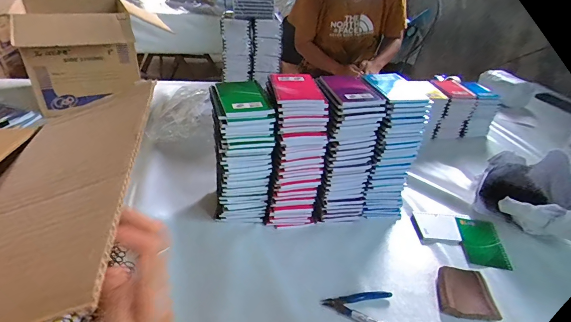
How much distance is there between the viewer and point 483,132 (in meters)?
1.132

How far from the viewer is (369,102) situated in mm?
578

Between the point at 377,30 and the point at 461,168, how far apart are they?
2.623ft

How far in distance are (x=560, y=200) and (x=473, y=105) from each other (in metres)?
0.391

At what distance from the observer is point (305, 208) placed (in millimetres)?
689

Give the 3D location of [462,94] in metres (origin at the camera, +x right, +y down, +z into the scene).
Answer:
(0.561, -0.210, 1.040)

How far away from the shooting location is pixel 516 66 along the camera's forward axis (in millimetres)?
1728

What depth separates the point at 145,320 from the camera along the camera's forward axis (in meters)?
0.234

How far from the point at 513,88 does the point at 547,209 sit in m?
0.889

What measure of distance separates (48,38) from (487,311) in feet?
3.982

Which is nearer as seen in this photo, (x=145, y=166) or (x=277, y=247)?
(x=277, y=247)

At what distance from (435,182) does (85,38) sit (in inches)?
42.02

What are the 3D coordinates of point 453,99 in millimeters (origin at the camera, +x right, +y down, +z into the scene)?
(524, -192, 1028)

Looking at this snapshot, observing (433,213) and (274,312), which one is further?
(433,213)

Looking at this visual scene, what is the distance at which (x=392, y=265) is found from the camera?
63.3cm

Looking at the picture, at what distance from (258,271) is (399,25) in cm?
132.2

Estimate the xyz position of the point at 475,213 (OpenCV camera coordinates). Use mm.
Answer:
(439, 121, 759)

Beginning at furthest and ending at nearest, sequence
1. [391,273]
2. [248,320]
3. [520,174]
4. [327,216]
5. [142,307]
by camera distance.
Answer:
[520,174]
[327,216]
[391,273]
[248,320]
[142,307]

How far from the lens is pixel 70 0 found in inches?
46.15

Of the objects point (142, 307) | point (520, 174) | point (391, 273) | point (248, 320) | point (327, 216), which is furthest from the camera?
point (520, 174)

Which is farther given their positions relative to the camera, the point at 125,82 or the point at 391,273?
the point at 125,82

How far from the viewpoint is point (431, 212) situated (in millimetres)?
770

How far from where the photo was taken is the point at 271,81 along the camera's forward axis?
63.4 cm
